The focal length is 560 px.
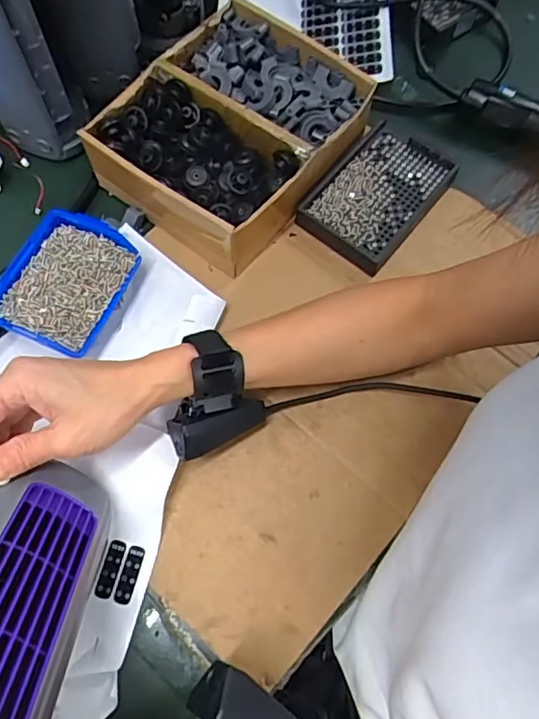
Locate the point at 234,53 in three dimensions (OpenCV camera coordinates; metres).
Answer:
(-0.033, -0.287, 0.524)

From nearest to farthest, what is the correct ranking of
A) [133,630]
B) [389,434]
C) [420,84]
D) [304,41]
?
[133,630] → [389,434] → [304,41] → [420,84]

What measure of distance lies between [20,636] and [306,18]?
0.648 meters

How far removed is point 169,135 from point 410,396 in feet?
1.024

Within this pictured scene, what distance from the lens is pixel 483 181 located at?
1.791 feet

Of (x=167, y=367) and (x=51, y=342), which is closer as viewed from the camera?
(x=167, y=367)

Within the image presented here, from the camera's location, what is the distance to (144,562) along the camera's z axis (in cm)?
40.9

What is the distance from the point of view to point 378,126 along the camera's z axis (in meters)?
0.548

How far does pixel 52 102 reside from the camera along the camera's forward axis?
1.578 ft

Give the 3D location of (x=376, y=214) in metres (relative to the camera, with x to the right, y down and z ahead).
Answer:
(0.097, -0.132, 0.509)

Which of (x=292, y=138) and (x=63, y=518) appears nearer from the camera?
(x=63, y=518)

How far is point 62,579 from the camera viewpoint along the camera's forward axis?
1.059 feet

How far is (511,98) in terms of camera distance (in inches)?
21.36

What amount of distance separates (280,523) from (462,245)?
308 mm

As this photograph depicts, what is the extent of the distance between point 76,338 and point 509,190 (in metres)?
0.424

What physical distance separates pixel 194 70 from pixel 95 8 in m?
0.096

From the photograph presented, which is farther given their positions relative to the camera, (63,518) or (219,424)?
(219,424)

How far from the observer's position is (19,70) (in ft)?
1.466

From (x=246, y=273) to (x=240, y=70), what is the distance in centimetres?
19.8

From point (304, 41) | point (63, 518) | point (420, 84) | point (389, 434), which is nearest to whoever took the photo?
point (63, 518)

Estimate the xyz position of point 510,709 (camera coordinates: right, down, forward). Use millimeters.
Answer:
(95, 138, 220)

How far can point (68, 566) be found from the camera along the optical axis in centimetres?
33.1

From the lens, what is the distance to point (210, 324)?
0.458 m
